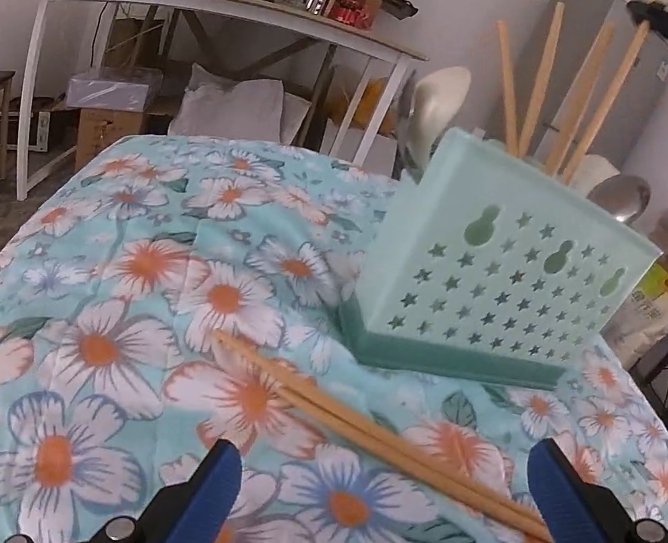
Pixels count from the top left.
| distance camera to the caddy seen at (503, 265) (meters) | 0.209 |
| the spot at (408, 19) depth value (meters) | 1.840 |
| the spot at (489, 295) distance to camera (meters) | 0.220 |
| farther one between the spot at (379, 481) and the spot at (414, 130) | spot at (414, 130) |
